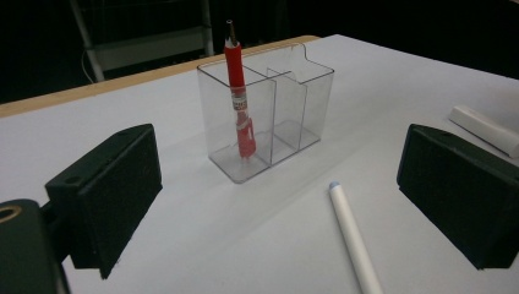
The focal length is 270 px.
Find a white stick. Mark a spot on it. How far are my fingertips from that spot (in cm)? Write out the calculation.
Where the fingertips would meet: at (283, 151), depth ≈ 11.2 cm
White stick: at (484, 125), depth ≈ 31.8 cm
Forward = object depth − fingertip depth = 31.8 − 11.2 = 20.6 cm
Right of the fingertips ≈ 26.1 cm
Down from the fingertips ≈ -2.8 cm
Total distance = √(forward² + right² + down²) = √(20.6² + 26.1² + (-2.8)²) = 33.4 cm
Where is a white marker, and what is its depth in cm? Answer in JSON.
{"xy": [351, 239], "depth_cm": 20.4}
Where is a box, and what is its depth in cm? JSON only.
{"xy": [306, 92], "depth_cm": 25.8}
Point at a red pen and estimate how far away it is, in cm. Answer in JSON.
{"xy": [239, 104], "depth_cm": 21.4}
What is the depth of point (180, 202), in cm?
24.7
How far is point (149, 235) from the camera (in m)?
0.218
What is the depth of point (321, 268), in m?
0.196
